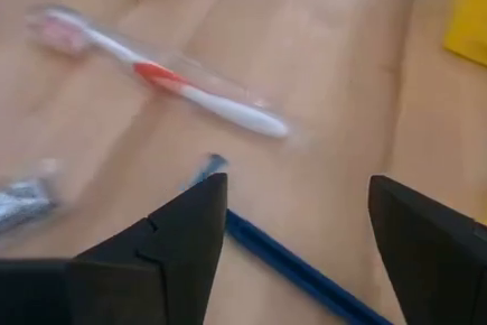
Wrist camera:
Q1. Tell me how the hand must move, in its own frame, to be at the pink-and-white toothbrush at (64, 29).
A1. left by 0.135 meters, up by 0.033 meters, forward by 0.127 meters

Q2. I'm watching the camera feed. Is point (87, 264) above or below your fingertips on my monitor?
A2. below

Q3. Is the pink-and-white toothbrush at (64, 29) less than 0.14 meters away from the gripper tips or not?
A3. no

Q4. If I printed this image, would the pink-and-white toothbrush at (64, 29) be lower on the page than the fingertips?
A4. no

